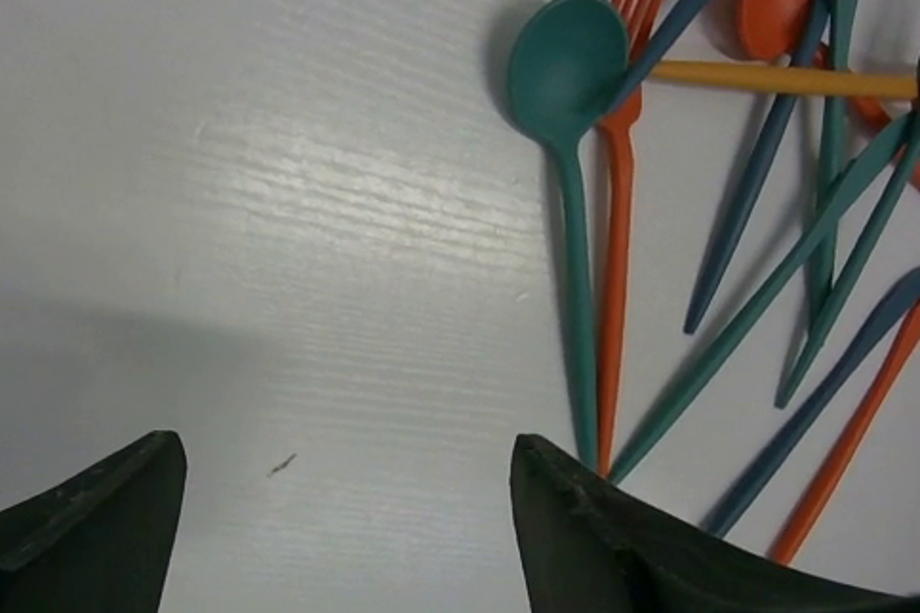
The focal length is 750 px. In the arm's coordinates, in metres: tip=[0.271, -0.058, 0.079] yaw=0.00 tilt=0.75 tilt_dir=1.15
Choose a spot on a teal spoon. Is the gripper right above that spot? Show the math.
Teal spoon: pixel (568, 56)
Where the gripper would land: (254, 365)
Error right in the image ≈ 0.098 m
Error up in the image ≈ 0.092 m
Image right, in the arm's axes = (cos(yaw), sin(yaw)) = (cos(0.00), sin(0.00)) = (1.000, 0.000)
Image up, in the arm's axes = (-sin(yaw), cos(yaw)) = (0.000, 1.000)
Move = error right * image right + error up * image up = 0.098 * (1.000, 0.000) + 0.092 * (0.000, 1.000) = (0.098, 0.092) m
Goal = tip + move = (0.271, -0.058) + (0.098, 0.092) = (0.369, 0.034) m
Length of the move = sqrt(0.098^2 + 0.092^2) = 0.134 m
Lined up (within 0.02 m)? 0.134 >= 0.02, so no
